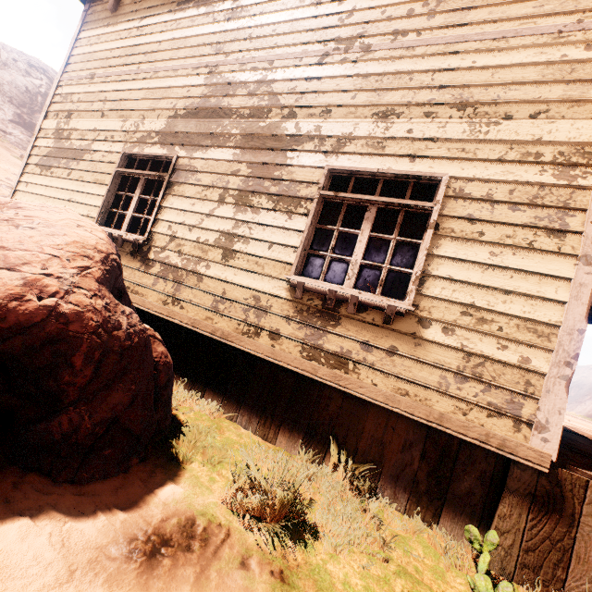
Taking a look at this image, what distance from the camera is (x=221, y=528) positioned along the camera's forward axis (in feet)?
6.41

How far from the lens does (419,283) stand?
9.93ft

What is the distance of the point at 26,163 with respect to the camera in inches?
261

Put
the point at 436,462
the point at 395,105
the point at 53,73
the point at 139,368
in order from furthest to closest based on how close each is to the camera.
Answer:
1. the point at 53,73
2. the point at 395,105
3. the point at 436,462
4. the point at 139,368

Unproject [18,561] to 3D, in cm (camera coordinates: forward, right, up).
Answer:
(136, -128, -123)

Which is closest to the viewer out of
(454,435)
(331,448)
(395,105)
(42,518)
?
(42,518)

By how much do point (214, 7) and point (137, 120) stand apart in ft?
7.73

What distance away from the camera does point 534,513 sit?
92.9 inches

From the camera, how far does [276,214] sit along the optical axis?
3.86 m

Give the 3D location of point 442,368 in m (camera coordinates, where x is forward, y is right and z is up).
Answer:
(2.80, 1.39, -0.69)

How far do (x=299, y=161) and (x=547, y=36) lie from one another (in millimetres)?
2799

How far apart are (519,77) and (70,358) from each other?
471 centimetres

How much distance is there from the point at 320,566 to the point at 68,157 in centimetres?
776

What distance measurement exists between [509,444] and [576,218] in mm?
2057

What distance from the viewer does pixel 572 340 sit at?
8.09ft

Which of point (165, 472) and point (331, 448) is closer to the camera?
point (165, 472)

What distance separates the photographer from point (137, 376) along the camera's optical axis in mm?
2246

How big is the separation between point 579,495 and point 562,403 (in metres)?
0.67

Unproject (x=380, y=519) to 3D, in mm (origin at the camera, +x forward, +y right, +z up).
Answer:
(2527, 723, -1907)

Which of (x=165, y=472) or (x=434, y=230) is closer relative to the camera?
(x=165, y=472)

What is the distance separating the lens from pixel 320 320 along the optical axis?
335 centimetres

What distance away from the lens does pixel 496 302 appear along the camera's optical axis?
8.98ft

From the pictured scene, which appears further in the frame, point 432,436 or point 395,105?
point 395,105
